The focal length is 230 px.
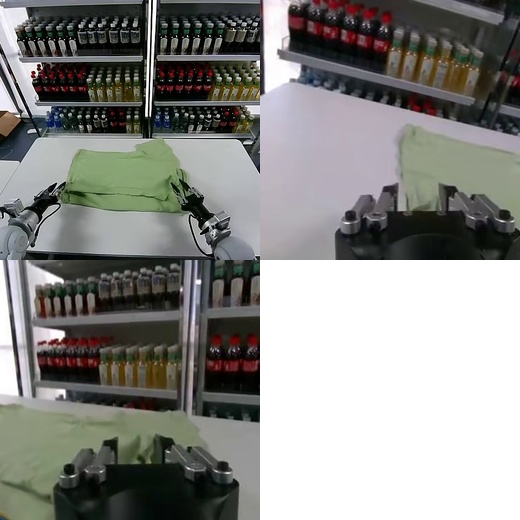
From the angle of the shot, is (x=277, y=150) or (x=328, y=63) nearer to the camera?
(x=277, y=150)

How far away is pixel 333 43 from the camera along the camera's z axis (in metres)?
1.011

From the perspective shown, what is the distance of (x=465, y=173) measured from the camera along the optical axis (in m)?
0.374

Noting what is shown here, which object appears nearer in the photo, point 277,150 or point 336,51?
point 277,150

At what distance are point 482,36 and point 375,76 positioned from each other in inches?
26.26

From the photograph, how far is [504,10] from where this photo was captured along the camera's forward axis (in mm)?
934

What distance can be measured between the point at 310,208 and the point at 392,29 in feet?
3.060

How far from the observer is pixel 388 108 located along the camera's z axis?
1.764ft

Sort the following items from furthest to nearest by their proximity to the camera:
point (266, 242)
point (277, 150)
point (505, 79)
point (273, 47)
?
point (273, 47), point (505, 79), point (277, 150), point (266, 242)

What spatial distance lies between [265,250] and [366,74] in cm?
89.5

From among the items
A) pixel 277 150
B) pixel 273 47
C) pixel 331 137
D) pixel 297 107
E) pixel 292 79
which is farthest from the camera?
pixel 273 47

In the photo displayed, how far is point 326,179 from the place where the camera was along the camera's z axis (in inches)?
11.60

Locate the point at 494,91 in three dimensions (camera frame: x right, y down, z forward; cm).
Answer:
(43.2, -15.9, 93.9)

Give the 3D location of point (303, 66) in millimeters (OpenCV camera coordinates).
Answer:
(-475, -351, 1331)

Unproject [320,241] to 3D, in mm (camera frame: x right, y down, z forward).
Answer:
(-65, 104, 219)

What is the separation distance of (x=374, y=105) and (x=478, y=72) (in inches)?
27.05

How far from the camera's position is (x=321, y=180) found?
0.952 ft

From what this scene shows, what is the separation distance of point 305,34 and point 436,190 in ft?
3.074

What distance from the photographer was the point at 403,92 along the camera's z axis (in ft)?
4.067

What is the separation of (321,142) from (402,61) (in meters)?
0.761

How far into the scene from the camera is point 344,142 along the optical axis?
37.6cm

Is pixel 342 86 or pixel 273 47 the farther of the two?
pixel 273 47

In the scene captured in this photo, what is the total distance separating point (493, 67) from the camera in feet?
3.146
